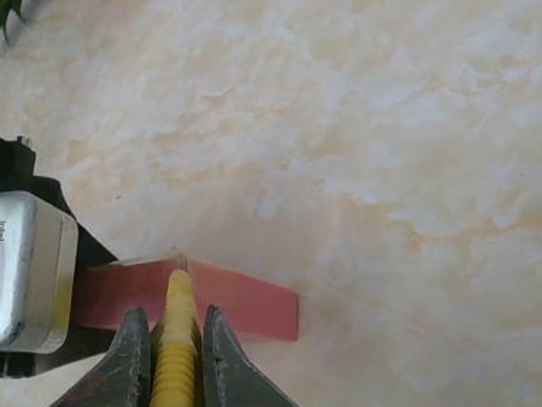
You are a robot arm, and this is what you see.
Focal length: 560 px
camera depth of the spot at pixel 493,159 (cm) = 25.2
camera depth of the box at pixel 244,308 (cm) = 24.5
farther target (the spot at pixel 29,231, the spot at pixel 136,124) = spot at pixel 136,124
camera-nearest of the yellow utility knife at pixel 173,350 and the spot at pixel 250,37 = yellow utility knife at pixel 173,350
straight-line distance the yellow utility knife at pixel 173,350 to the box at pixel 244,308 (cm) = 13.4
